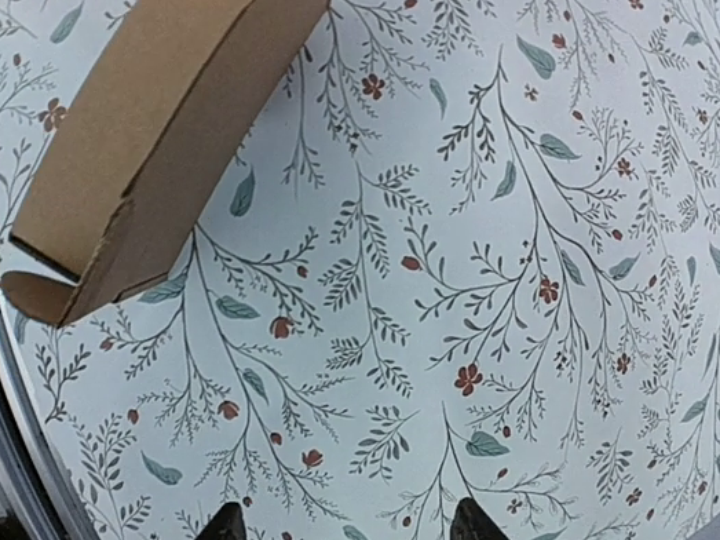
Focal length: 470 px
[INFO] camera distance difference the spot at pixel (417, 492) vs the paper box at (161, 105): 13 cm
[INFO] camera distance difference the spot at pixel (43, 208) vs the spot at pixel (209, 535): 7 cm
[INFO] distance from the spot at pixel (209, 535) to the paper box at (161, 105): 13 cm
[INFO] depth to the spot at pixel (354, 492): 27 cm
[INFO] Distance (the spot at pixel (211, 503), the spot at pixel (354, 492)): 9 cm
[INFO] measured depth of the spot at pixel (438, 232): 26 cm
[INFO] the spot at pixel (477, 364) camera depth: 28 cm
